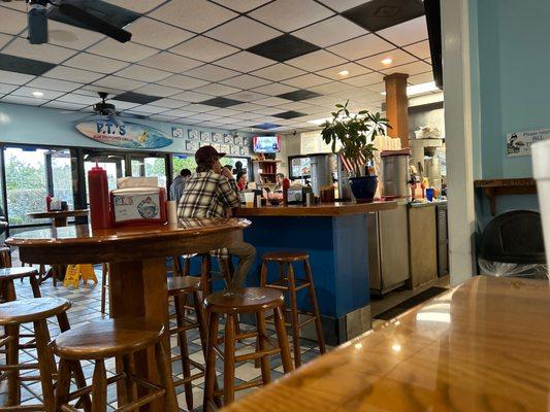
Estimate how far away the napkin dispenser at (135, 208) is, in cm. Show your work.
Edges: (110, 206), (166, 204)
True size ≈ 26.5 cm
Size in pixels = √((166 − 110)² + (206 − 204)²) = 56 px
Focal length ≈ 400 px
Distance from the camera = focal length × true size ÷ size in pixels = 400 × 26.5 ÷ 56 = 189.3 cm
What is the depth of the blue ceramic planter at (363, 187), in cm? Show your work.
Edges: (349, 182), (377, 182)
True size ≈ 24.1 cm
Size in pixels = 377 − 349 = 28 px
Distance from the camera = focal length × true size ÷ size in pixels = 400 × 24.1 ÷ 28 = 344.3 cm
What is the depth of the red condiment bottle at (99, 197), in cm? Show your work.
Edges: (96, 164), (101, 229)
True size ≈ 30.6 cm
Size in pixels = √((101 − 96)² + (229 − 164)²) = 65 px
Distance from the camera = focal length × true size ÷ size in pixels = 400 × 30.6 ÷ 65 = 188.3 cm
